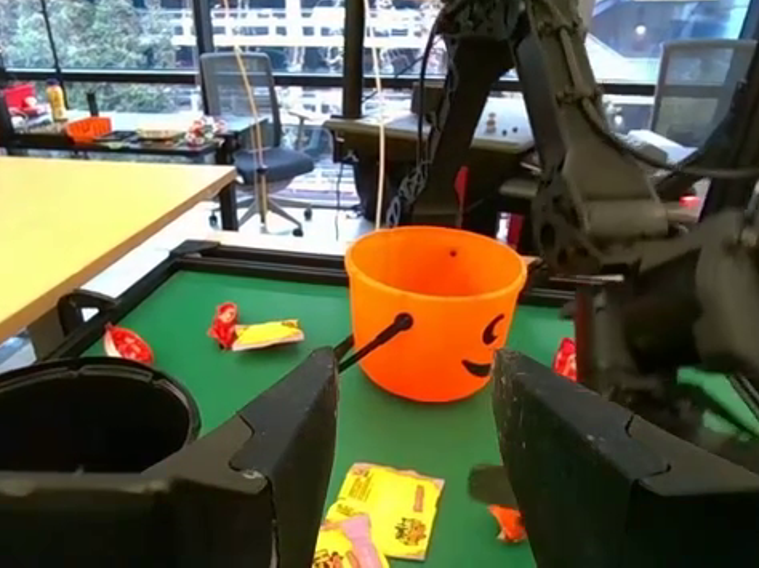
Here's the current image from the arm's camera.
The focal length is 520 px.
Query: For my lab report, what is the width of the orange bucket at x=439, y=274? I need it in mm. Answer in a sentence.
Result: The span of the orange bucket at x=439, y=274 from edge to edge is 152 millimetres.
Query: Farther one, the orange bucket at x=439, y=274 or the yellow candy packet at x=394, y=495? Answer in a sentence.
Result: Looking at the orange bucket at x=439, y=274 and the yellow candy packet at x=394, y=495, the one further back is the orange bucket.
